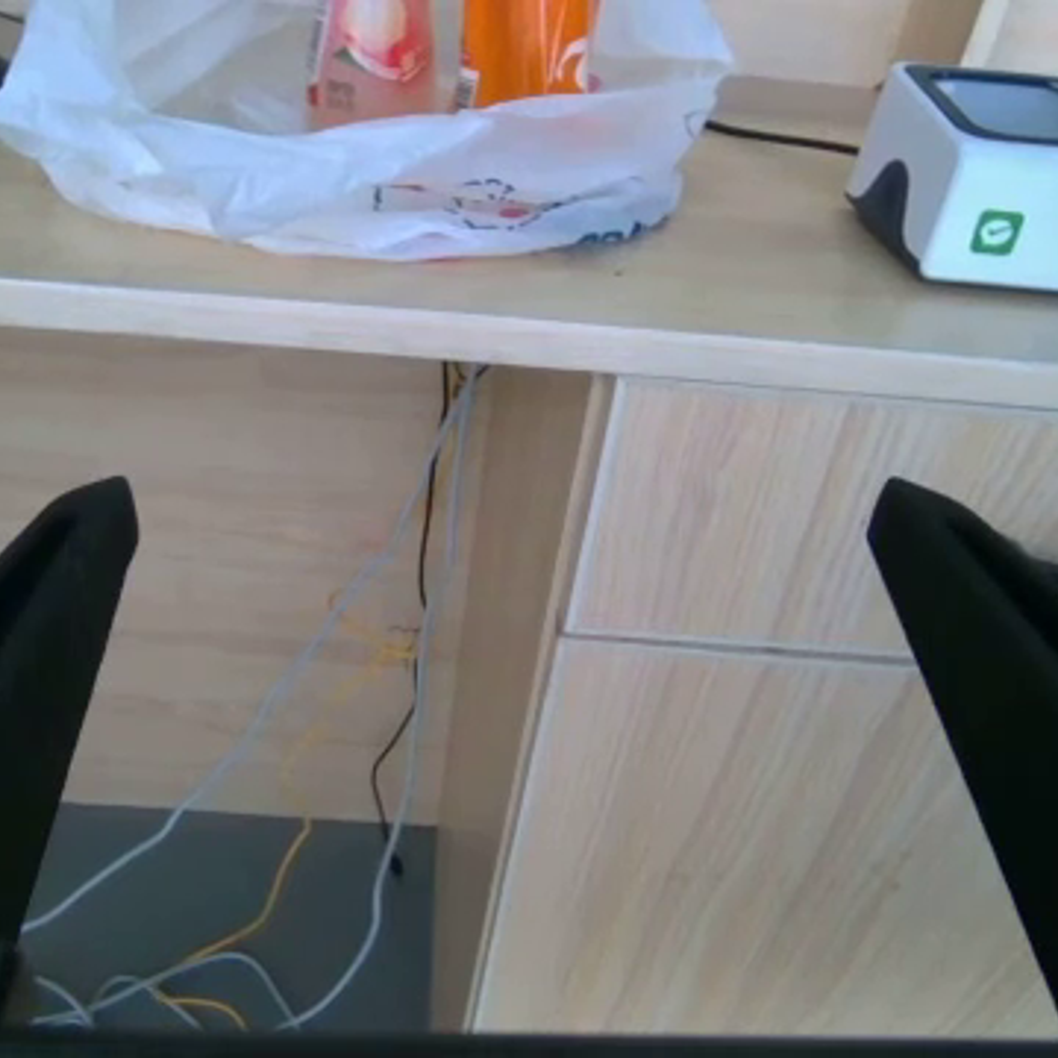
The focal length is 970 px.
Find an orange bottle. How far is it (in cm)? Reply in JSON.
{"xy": [542, 57], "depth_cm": 41.9}
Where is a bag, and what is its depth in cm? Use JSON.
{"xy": [210, 86], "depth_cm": 52.3}
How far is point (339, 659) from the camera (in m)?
1.13
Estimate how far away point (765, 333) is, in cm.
36.6
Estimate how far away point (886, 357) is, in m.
0.36
